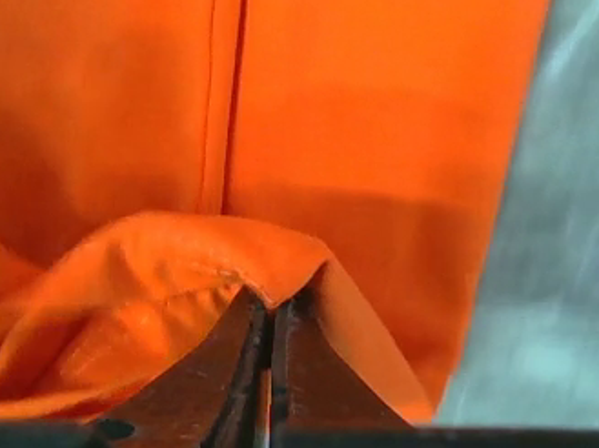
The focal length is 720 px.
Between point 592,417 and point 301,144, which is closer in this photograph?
point 301,144

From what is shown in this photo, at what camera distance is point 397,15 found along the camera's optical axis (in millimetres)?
172

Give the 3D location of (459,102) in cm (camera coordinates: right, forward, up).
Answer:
(4.0, 17.7, 3.0)

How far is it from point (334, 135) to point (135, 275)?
0.218 ft

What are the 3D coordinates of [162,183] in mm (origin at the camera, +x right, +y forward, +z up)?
(-37, 192, 11)

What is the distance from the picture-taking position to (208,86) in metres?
0.183

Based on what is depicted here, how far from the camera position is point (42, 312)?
0.147 meters

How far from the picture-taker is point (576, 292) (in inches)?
7.63

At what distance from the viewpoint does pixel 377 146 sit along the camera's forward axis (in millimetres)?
183

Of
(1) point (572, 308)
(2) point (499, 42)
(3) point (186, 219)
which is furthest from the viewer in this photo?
(1) point (572, 308)

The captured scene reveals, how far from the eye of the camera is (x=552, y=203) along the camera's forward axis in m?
0.187

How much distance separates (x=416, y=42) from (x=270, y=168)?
0.049 meters

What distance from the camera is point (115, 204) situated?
7.68 inches

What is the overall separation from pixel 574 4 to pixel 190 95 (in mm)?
97

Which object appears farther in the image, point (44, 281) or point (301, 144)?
point (301, 144)

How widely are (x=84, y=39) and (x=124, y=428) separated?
0.436 feet

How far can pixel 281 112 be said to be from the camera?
18.3 centimetres

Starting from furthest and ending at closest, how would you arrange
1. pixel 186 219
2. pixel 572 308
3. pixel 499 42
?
pixel 572 308 > pixel 499 42 > pixel 186 219

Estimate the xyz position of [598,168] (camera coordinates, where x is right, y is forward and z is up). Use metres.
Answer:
(0.076, 0.182, 0.014)

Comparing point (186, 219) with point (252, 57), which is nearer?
point (186, 219)

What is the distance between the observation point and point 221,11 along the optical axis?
175 mm

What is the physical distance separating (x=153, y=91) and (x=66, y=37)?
2.7 cm

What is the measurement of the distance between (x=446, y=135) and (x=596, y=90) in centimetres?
3.8
